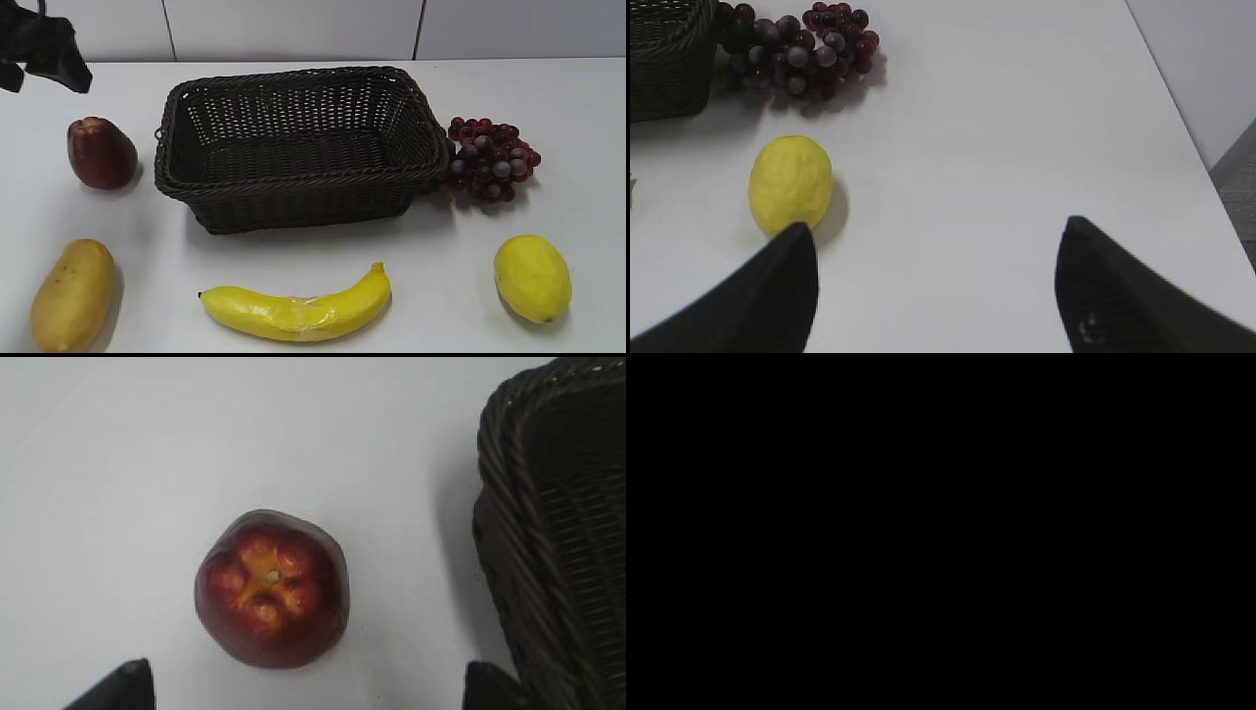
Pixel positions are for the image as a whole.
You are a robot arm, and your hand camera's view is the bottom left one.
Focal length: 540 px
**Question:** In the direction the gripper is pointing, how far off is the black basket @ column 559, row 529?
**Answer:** 0.204 m

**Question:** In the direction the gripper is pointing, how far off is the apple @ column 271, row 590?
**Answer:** 0.105 m

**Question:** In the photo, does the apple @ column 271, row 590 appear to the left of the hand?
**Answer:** yes

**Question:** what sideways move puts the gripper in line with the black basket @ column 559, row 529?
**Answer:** right 0.151 m

